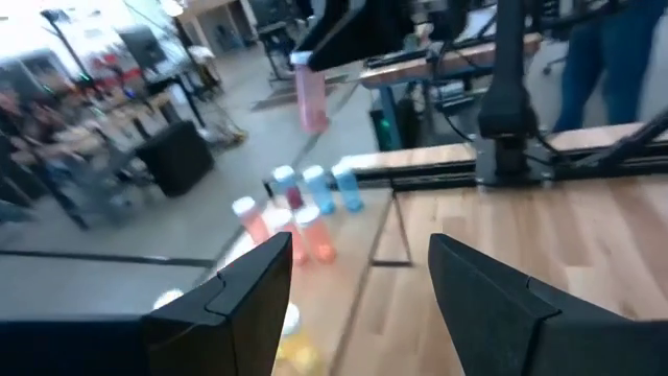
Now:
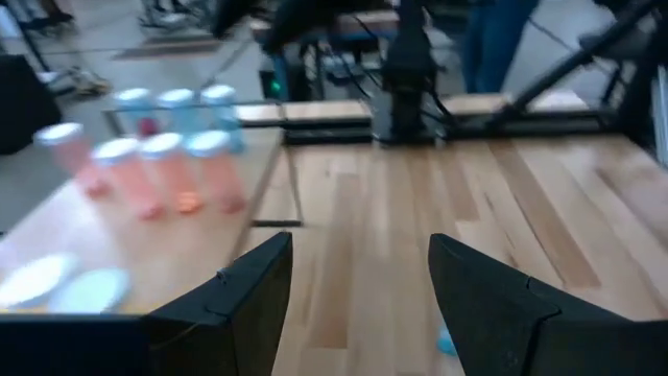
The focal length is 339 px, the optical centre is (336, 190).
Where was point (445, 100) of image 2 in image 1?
[553, 138]
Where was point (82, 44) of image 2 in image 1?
[227, 102]
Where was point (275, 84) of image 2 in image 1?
[384, 122]
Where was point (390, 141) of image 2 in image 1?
[495, 184]
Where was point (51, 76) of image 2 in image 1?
[207, 132]
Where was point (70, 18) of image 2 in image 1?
[218, 82]
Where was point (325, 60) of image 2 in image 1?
[433, 91]
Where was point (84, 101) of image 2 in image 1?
[228, 150]
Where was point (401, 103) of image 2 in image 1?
[503, 149]
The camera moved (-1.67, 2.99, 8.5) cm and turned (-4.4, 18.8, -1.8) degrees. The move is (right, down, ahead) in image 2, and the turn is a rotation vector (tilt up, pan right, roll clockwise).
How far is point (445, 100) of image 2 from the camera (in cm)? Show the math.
In image 1: (553, 138)
Lens distortion: small
Without the rotation = (553, 138) rotated by (4.4, -18.8, 1.8) degrees = (423, 124)
Shift in y = 124 − 100 = 24 px
Pixels from centre = 124 − 190 = -66 px
Depth = (focal length × move down − pixels from centre × move ahead) / shift = (339 × 2.99 − (-66) × 8.5) / 24 = (1013.61 − (-561)) / 24 = 1574.61 / 24 = 65.6 cm
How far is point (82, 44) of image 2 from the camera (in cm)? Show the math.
In image 1: (227, 102)
Lens distortion: small
Without the rotation = (227, 102) rotated by (4.4, -18.8, 1.8) degrees = (83, 48)
Shift in y = 48 − 44 = 4 px, too small to triangulate
Estimated depth ≈ 437.1 cm
